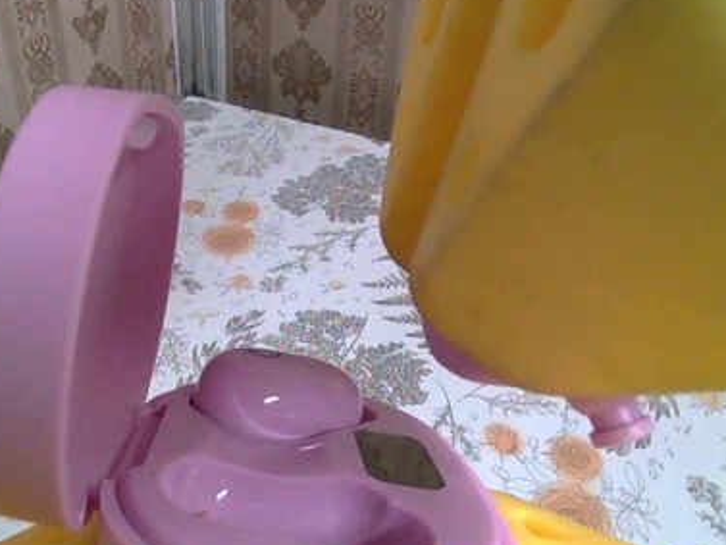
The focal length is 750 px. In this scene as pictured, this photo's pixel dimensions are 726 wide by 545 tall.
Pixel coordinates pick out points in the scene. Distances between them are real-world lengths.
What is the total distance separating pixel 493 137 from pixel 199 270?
0.49 metres

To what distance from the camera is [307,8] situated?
29.20 inches

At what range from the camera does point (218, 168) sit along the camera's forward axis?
64.5cm

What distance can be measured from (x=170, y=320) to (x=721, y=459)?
13.03 inches

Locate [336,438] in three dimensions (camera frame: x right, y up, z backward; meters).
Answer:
(-0.003, -0.019, -0.087)

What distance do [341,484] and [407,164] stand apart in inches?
1.29

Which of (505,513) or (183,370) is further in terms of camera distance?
(183,370)

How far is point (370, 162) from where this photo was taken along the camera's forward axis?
674 mm

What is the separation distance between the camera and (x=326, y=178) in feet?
2.12

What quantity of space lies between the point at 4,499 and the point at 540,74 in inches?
2.17

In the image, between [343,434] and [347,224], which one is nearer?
[343,434]

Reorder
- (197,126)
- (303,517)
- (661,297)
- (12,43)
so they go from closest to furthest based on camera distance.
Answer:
(661,297)
(303,517)
(12,43)
(197,126)

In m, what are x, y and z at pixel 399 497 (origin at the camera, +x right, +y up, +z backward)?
(0.003, -0.022, -0.074)

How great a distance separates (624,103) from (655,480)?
41.7 centimetres

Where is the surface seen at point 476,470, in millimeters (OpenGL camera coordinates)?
(59, -105, -406)

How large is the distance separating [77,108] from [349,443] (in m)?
0.05

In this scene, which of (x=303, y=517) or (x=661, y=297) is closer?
(x=661, y=297)

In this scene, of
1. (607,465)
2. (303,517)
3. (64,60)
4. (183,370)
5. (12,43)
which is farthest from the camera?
(64,60)

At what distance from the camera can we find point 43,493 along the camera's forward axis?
0.201 feet

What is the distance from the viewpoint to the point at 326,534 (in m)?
0.07

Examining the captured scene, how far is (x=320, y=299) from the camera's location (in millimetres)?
511

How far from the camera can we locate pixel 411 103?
0.08 meters

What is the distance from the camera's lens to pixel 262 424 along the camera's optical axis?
0.276 ft
